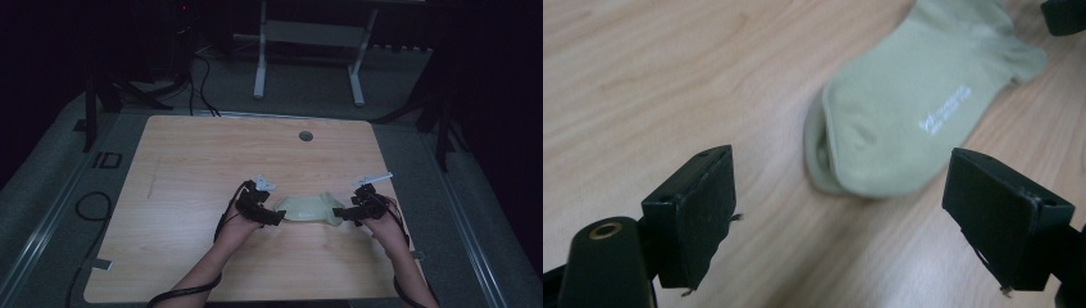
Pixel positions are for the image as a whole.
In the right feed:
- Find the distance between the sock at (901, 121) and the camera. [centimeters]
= 16.5
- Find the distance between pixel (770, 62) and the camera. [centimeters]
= 17.4
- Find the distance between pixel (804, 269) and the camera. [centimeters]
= 12.4
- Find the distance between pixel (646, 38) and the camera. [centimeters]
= 17.1
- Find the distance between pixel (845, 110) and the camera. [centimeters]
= 16.4
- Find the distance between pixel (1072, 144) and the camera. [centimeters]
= 17.3
